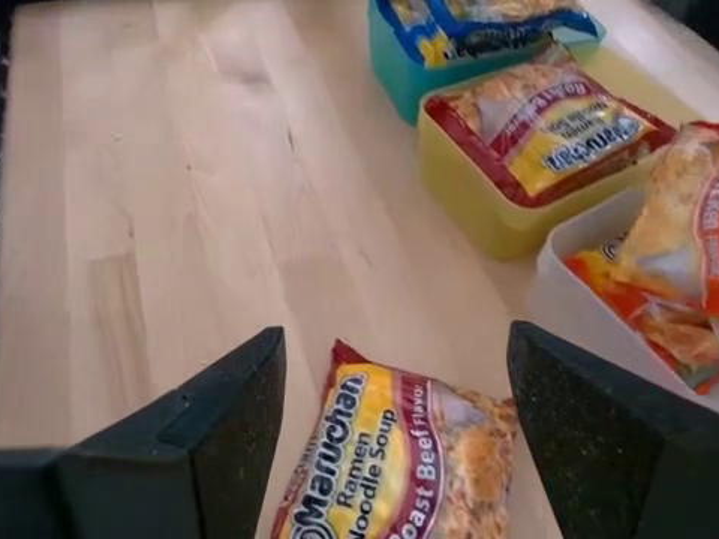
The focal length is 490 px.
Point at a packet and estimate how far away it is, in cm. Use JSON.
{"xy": [402, 473], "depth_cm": 24.2}
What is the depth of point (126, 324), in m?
0.319
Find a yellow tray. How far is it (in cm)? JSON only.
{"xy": [505, 226], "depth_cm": 31.6}
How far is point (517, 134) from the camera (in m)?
0.319
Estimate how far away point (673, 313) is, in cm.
28.5
